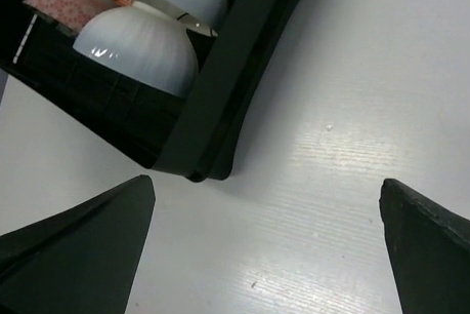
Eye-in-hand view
Measure the sideways offset of the fluted white bowl at 134,40 from the jaws. A rough figure will do.
Answer:
left by 12 cm
Please say if the ribbed black dish rack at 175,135 is on the left or right of the tool.
Answer:
left
how far till the fingertips are even with the fluted white bowl at 134,40
A rough figure will do.
Answer:
20 cm
